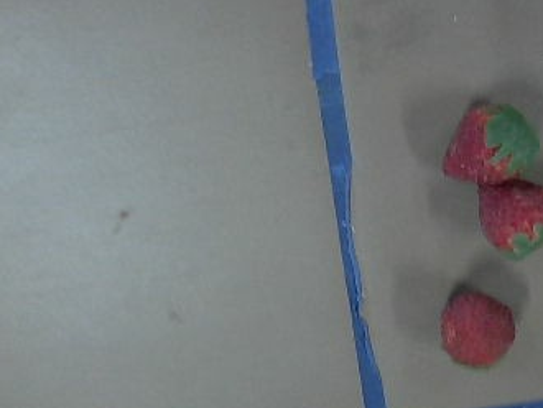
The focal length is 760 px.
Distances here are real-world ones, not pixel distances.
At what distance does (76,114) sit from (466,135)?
154 mm

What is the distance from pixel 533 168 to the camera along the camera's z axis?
1.023 ft

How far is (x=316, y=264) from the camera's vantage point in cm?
33.4

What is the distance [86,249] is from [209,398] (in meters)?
0.091

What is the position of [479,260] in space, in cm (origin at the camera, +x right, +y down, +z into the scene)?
(9.1, 2.5, 33.0)

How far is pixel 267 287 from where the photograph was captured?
340mm

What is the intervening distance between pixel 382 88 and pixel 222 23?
6.7 centimetres

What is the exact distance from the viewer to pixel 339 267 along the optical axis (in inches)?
13.17

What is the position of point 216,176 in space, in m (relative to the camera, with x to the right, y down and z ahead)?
(-0.022, -0.011, 0.321)

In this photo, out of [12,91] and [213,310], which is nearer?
[12,91]

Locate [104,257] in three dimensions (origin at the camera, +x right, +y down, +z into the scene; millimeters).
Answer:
(-71, 23, 338)

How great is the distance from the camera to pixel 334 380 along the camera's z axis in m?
0.357

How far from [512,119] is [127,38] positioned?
15.1 cm

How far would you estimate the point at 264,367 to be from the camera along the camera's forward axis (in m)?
0.356

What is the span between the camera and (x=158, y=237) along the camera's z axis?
0.333 meters

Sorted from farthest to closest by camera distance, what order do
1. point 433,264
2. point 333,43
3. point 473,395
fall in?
point 473,395 > point 433,264 > point 333,43

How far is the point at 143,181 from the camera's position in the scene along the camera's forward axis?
323 mm

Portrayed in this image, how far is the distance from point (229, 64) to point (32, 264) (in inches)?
4.84

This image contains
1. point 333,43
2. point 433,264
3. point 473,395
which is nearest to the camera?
point 333,43

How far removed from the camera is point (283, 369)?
0.356 meters

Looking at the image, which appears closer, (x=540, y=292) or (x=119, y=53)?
(x=119, y=53)

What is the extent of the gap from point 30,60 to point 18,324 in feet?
0.393
